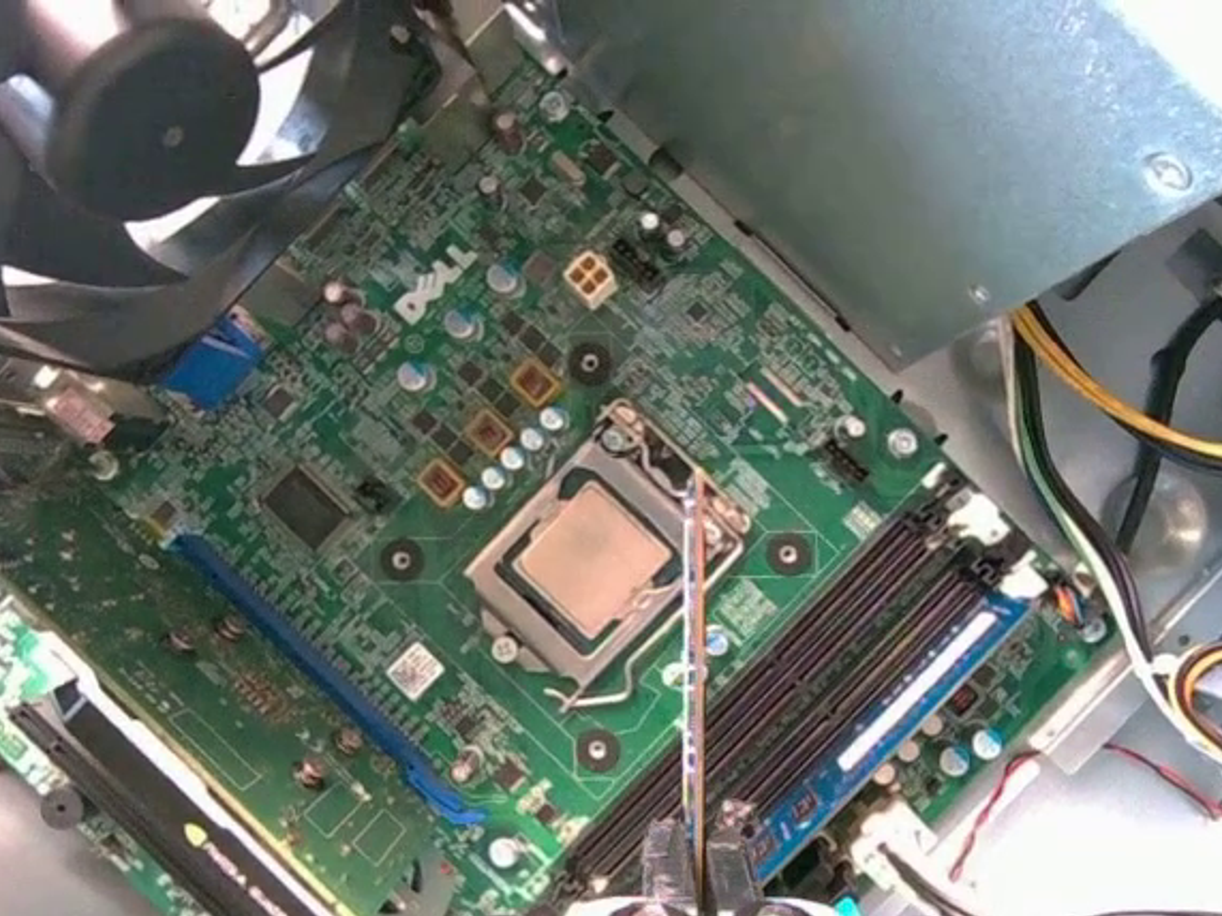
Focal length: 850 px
Which would be the incorrect pick if the instruction was 'take the one on the right in this view', the black fan or the CPU socket?
[A] the CPU socket
[B] the black fan

[B] the black fan

Which would survive longer if the image were gradually cropped from the right: the black fan or the CPU socket?
[A] the CPU socket
[B] the black fan

[B] the black fan

If the rule is 'grab the black fan unless it is farther from the camera than the CPU socket', should the black fan be grabbed?
[A] no
[B] yes

[B] yes

First claim: the CPU socket is closer to the camera than the black fan. Second claim: the black fan is closer to the camera than the CPU socket. Which should be accepted, the first claim or the second claim?
[A] the first claim
[B] the second claim

[B] the second claim

